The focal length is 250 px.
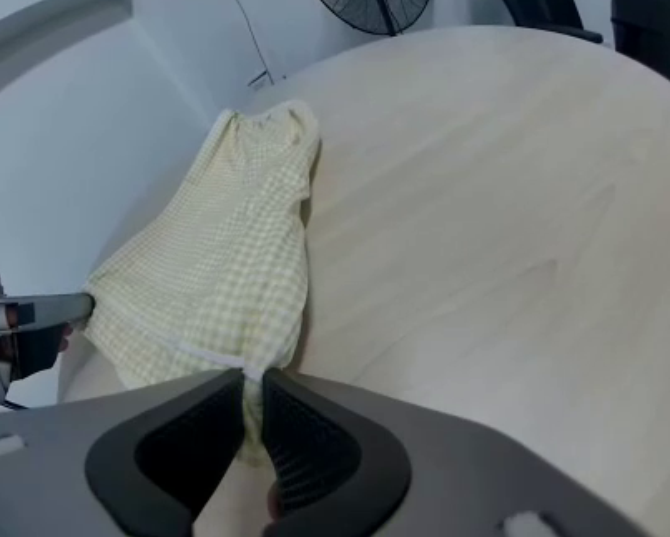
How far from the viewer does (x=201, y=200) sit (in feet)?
0.910

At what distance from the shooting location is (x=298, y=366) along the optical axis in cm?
14.7

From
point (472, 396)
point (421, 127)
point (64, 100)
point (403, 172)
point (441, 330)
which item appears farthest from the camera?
point (64, 100)

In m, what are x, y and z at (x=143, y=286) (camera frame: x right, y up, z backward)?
(-0.169, -0.020, -0.182)

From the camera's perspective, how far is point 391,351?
138 mm

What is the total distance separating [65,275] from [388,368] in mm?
954

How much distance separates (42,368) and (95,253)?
2.327 feet

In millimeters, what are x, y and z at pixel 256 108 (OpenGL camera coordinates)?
(-164, 373, -497)

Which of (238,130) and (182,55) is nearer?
(238,130)

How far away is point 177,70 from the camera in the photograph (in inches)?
31.04

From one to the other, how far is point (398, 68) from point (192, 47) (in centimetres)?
113.4

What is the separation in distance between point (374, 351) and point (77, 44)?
1.261 metres

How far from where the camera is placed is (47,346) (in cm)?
14.4

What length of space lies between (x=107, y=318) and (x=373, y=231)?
23.3cm

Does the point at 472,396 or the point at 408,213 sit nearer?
the point at 472,396

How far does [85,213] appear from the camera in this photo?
1.821 ft

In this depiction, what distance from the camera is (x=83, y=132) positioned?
0.499m

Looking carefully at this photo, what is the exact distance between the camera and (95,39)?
42.9 centimetres

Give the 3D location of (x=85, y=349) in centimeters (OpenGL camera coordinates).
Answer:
(-29.1, -11.1, -20.2)

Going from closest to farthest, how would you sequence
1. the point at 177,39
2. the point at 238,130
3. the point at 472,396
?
the point at 472,396
the point at 238,130
the point at 177,39

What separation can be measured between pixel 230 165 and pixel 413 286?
0.273 meters

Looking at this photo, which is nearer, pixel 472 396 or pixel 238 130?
pixel 472 396

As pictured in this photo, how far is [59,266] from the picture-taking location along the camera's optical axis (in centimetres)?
48.8
